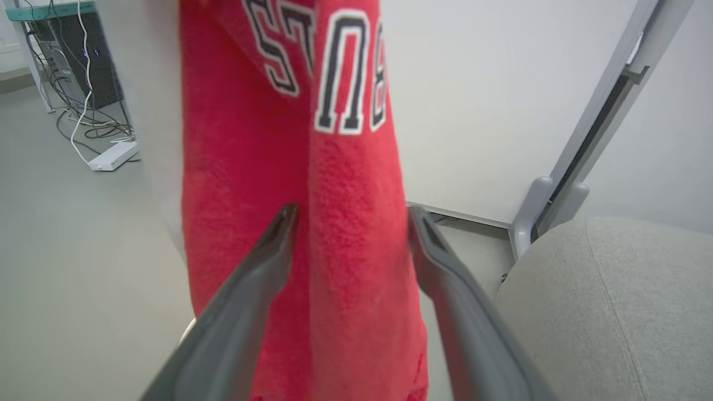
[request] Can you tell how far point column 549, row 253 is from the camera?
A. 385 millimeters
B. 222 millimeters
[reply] A
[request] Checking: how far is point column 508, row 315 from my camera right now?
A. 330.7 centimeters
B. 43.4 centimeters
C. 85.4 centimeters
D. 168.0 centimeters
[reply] B
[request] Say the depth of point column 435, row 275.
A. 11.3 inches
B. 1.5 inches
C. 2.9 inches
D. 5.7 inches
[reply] C
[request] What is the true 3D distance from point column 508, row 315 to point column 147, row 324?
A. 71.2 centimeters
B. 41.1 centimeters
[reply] A
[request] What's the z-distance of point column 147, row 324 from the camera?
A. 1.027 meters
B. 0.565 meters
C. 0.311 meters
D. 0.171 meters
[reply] B
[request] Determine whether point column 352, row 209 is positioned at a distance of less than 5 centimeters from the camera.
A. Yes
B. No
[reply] B
